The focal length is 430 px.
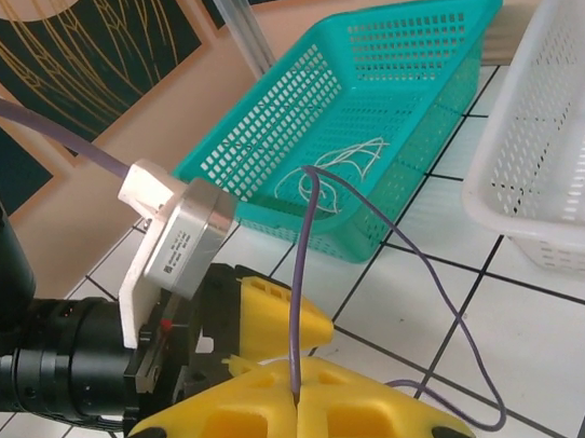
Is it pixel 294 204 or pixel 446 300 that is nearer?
pixel 446 300

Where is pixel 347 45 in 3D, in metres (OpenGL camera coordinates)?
(0.078, 0.247, -0.612)

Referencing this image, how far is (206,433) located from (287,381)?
0.70 inches

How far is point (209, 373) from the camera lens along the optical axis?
0.597 ft

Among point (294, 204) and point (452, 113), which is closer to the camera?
point (452, 113)

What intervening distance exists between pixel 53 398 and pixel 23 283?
5.4 centimetres

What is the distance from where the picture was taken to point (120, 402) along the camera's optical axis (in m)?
0.19

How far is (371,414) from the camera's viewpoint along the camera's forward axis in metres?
0.07

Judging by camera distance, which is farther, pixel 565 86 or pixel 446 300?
pixel 565 86

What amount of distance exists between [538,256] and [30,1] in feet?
2.26

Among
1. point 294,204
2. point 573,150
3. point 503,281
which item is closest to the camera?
point 503,281

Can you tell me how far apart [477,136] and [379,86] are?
19.1 centimetres

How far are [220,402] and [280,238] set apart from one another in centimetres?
43.1

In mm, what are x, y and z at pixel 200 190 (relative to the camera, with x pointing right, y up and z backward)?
(-40, 12, -185)

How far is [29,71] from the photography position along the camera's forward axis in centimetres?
60.0

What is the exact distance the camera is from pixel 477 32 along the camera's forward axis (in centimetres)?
41.9

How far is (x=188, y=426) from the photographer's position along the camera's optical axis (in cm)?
6.4

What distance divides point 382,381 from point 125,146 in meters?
0.58

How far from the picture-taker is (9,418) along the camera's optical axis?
19.48 inches

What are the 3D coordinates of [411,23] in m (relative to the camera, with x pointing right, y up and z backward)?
(0.148, 0.243, -0.532)

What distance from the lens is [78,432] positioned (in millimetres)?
436

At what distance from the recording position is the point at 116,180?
0.71 meters

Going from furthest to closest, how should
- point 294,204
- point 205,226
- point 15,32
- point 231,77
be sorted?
point 231,77 → point 15,32 → point 294,204 → point 205,226
